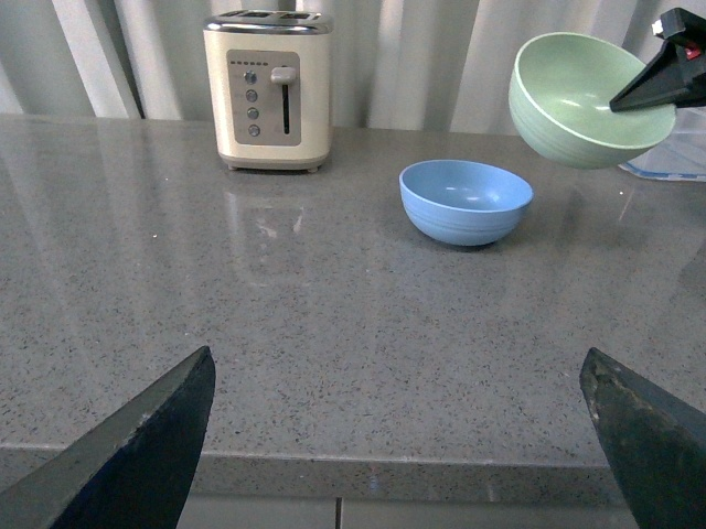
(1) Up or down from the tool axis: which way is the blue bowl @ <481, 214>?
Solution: down
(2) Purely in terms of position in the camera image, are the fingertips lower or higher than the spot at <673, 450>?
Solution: higher
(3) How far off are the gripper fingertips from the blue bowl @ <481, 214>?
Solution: 0.312 metres
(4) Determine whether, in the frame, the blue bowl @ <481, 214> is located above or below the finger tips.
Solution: above
